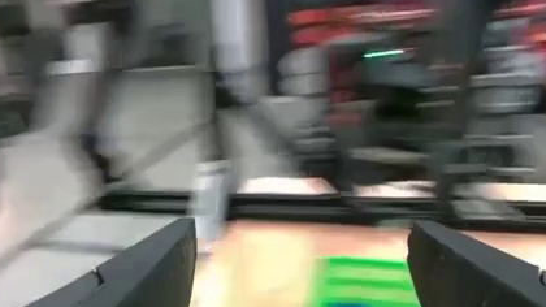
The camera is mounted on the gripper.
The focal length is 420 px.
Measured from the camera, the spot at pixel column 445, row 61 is 57 centimetres away.
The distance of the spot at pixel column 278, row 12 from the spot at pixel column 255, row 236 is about 356 centimetres.
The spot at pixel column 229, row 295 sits 53 centimetres from the camera.
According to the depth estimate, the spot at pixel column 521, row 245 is 60 centimetres from the camera.
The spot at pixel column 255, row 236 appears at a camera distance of 66 centimetres.
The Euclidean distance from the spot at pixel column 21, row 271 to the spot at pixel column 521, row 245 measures 219 centimetres.
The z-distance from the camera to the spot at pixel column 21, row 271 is 202 centimetres.
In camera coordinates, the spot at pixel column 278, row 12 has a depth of 392 centimetres.
